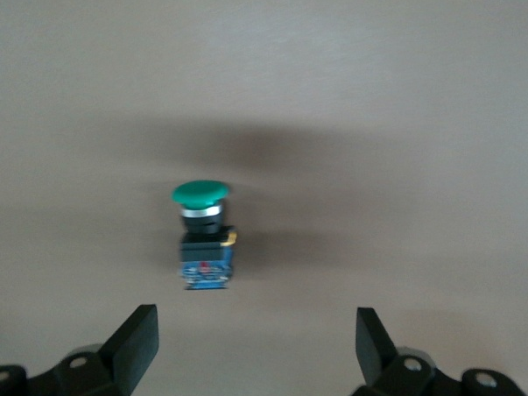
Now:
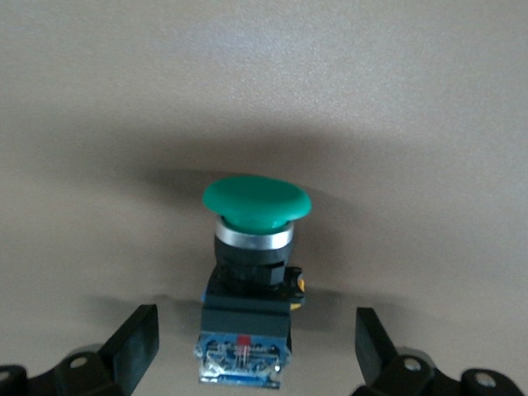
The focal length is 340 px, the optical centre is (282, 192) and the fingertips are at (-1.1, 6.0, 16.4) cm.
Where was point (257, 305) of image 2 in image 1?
[207, 245]
